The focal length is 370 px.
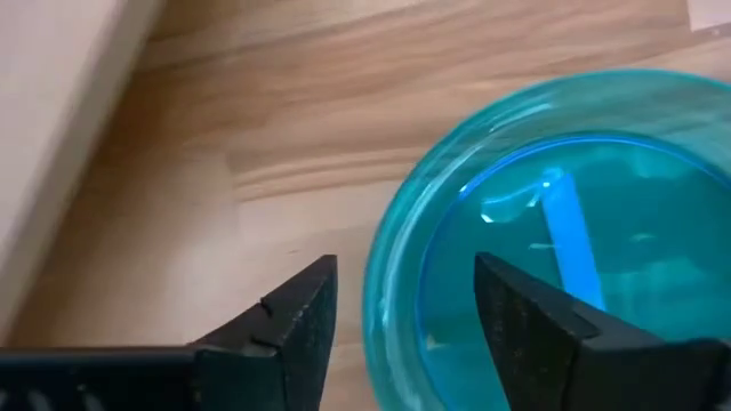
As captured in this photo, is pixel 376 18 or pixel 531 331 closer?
pixel 531 331

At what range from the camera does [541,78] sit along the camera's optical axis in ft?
0.427

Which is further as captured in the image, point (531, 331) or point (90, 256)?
point (90, 256)

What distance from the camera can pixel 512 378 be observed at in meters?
0.083

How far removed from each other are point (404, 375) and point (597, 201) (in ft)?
0.308

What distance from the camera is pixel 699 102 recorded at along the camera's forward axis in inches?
4.83

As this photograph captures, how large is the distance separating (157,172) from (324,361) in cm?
11.2

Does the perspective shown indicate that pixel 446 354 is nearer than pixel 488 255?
No

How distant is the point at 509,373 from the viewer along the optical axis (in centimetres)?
8.4

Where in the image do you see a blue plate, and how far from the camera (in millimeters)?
[548,228], 131 millimeters

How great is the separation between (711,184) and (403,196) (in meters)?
0.103

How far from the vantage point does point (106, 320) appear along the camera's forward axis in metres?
0.157

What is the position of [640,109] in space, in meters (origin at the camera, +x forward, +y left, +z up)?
(0.125, -0.091, 0.033)

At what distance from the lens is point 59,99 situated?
0.111 metres

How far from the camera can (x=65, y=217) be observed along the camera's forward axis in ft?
0.517

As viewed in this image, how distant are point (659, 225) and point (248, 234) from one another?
0.150 metres

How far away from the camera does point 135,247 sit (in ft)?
0.504

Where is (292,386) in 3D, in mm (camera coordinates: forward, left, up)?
(65, 14, -32)
